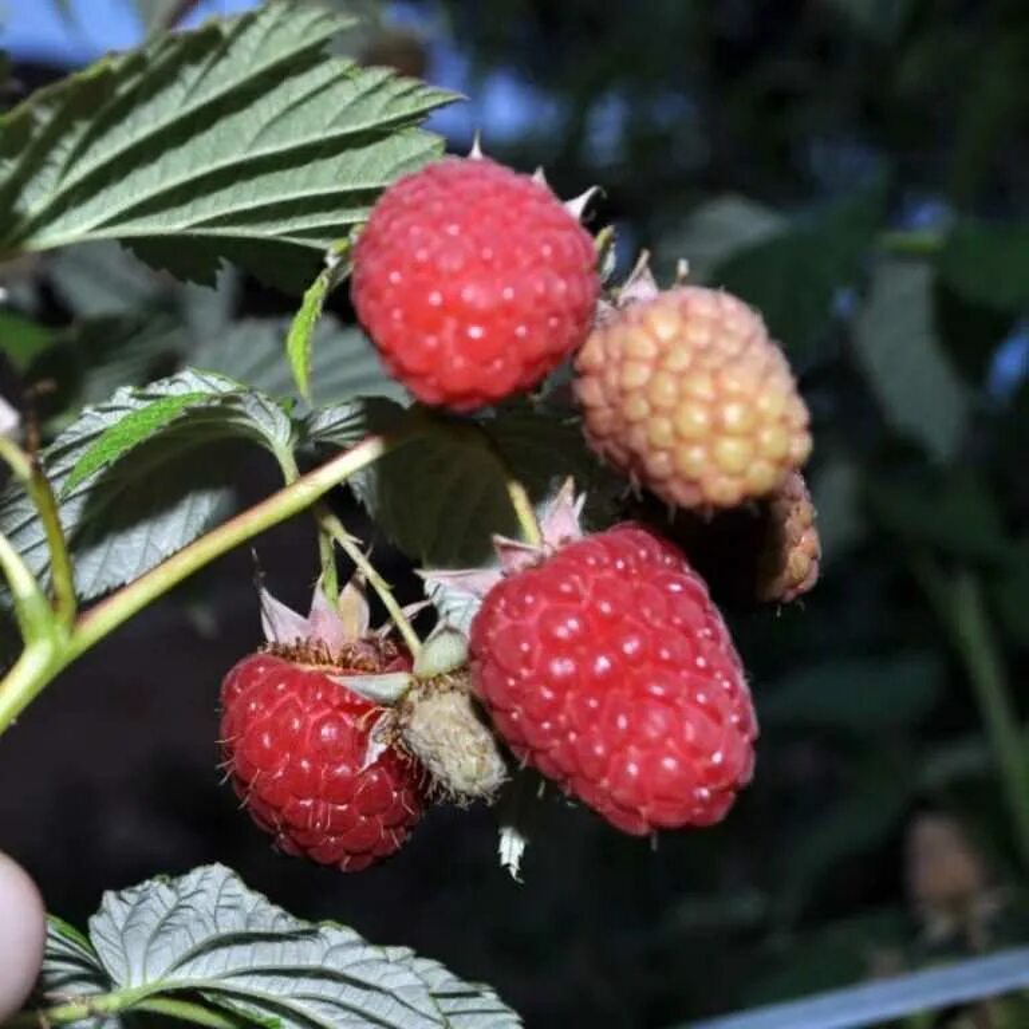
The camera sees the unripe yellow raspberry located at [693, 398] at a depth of 17.7 cm.
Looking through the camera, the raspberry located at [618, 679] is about 18.6 cm away.
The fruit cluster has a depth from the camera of 18.6 cm.
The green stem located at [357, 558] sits 20.2 cm from the camera.
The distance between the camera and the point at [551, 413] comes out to 19.8 cm.
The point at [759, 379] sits 17.9 cm from the camera.
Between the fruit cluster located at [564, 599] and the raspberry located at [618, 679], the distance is 0.7 cm.
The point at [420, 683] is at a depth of 19.7 cm.
